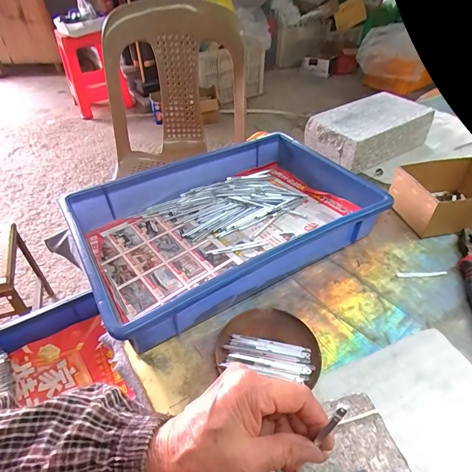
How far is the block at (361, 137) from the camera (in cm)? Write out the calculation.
Endpoints: (314, 150), (432, 109)
True span ≈ 27.7 cm
Span in pixels = √((432 − 314)² + (150 − 109)²) = 125 px
Focal length ≈ 330 px
Distance from the camera = focal length × true span / span in pixels = 330 × 27.7 / 125 = 73.1 cm
